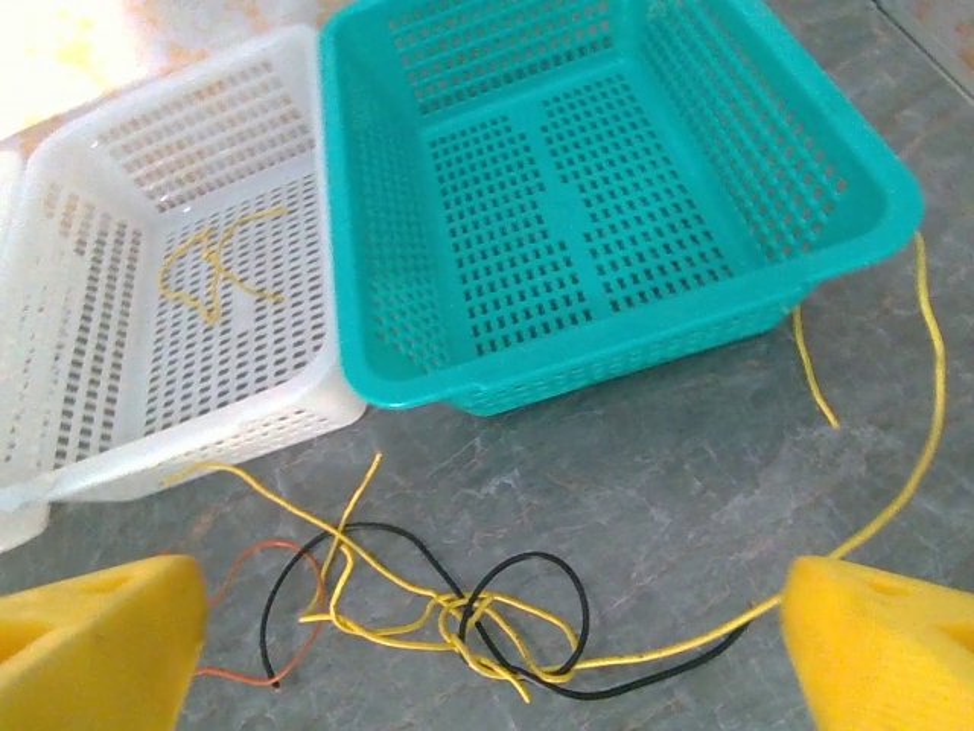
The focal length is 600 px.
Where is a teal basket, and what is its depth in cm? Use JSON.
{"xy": [609, 373], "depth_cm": 33.8}
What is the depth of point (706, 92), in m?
0.383
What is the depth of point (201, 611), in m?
0.094
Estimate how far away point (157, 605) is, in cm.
8.2
